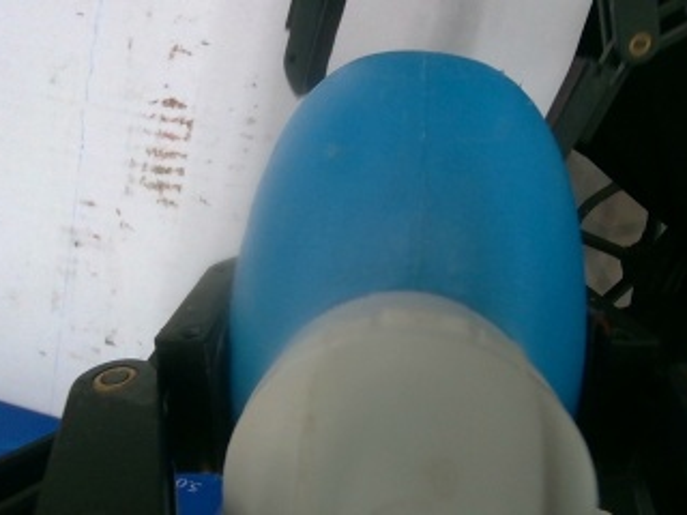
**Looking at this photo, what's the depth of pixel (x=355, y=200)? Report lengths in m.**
~0.080 m.

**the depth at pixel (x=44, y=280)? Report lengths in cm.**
~34.3 cm.

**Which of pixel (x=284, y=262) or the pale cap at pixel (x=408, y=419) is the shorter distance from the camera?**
The pale cap at pixel (x=408, y=419).

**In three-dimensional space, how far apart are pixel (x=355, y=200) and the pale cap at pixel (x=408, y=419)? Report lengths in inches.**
~1.5 in.

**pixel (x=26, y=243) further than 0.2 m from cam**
Yes.

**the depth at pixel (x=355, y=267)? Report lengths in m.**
~0.076 m.

